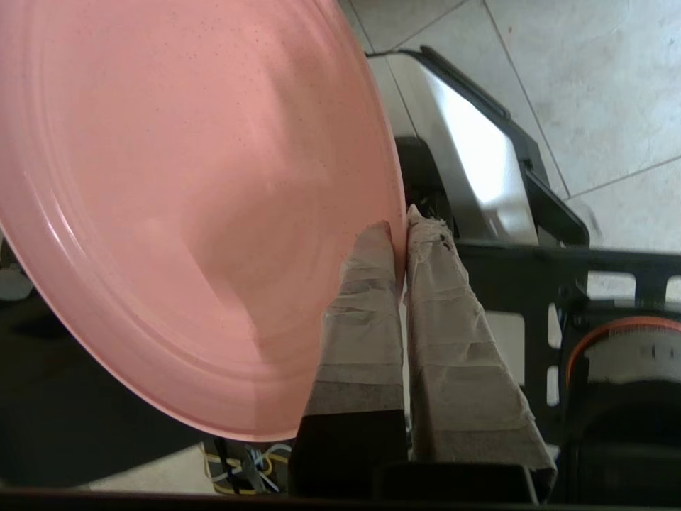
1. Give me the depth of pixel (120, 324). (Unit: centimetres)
21.9 centimeters
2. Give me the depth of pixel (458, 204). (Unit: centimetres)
52.0 centimeters
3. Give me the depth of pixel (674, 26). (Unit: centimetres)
54.6 centimeters
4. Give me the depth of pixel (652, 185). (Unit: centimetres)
62.2 centimeters
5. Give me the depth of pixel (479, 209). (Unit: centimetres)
51.4 centimeters
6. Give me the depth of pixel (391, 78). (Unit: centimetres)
50.0 centimeters
